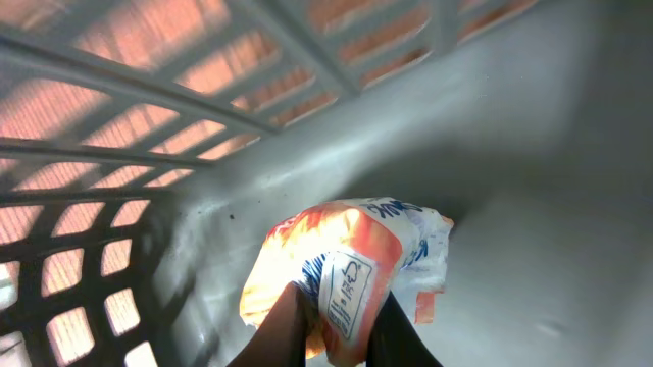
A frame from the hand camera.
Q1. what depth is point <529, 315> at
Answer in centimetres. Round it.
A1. 13

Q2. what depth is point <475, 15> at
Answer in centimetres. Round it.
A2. 10

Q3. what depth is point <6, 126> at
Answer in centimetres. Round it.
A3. 7

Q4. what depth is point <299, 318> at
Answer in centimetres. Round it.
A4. 8

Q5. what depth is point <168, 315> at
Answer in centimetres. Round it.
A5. 18

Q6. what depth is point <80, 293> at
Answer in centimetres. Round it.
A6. 15

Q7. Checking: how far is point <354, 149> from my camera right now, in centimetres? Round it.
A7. 15

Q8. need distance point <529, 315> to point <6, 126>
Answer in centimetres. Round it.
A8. 18

